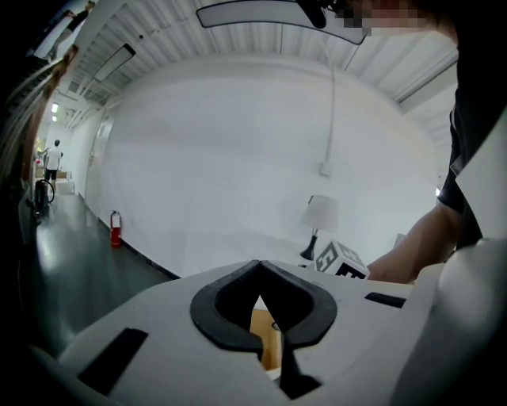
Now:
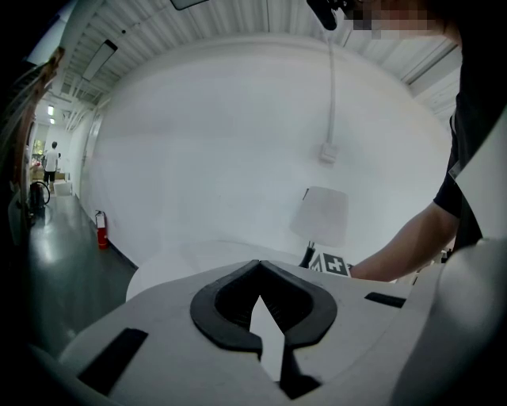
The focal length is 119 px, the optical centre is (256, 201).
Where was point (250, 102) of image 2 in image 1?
[268, 126]
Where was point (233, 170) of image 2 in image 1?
[256, 181]
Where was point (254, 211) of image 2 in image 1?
[272, 212]
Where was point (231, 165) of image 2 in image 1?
[255, 176]
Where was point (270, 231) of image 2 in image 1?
[284, 227]
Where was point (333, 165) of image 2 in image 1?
[330, 178]
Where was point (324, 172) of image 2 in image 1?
[323, 183]
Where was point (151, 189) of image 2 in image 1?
[179, 193]
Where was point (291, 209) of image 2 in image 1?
[299, 210]
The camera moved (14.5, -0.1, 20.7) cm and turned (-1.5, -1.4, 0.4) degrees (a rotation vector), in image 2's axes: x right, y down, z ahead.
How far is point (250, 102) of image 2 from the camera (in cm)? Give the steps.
In image 1: (268, 126)
Lens distortion: too large to triangulate
Estimated depth ≈ 59.7 cm
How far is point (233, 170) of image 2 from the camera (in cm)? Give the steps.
In image 1: (256, 181)
Lens distortion: small
Without the rotation = (256, 181) rotated by (1.5, 1.4, -0.4) degrees = (259, 178)
Disparity in x = 259 - 233 = 26 px
Pixels from centre = 259 - 256 = 3 px
Depth = (focal length · move right - pixels from centre · move ahead) / disparity = (119 · 14.5 - 3 · 20.7) / 26 = (1725.5 - 62.1) / 26 = 1663.4 / 26 = 64.0 cm
